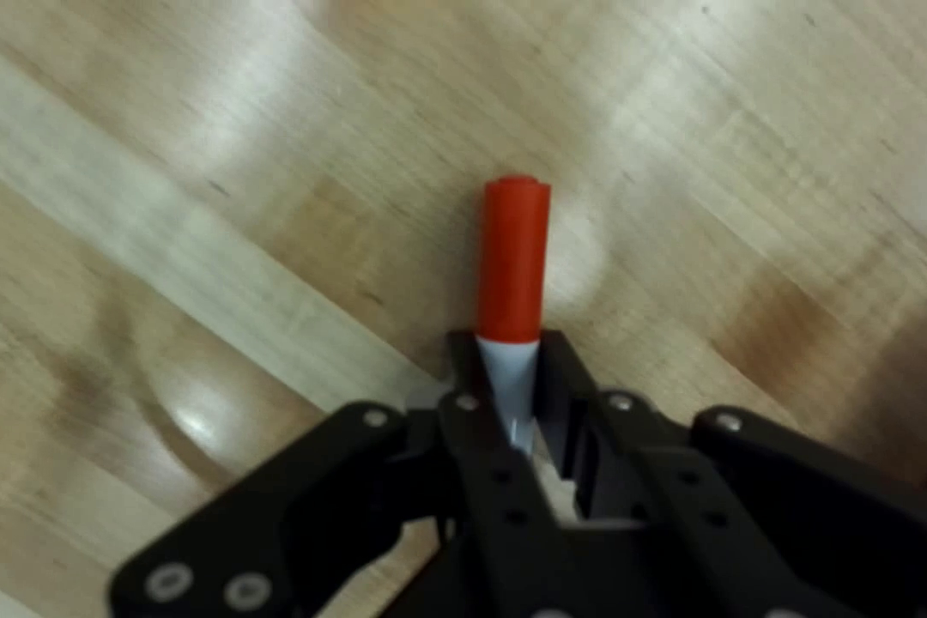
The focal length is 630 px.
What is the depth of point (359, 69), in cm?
16.0
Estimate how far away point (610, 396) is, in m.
0.130
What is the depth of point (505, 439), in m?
0.113
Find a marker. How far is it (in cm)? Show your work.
Location: (517, 196)
Endpoints: (478, 311), (540, 315)
Apparent span = √((540 - 478)² + (315 - 311)²) = 62 px
True span ≈ 1.5 cm
Depth = focal length × true span / apparent span = 630 × 1.5 / 62 = 15.2 cm
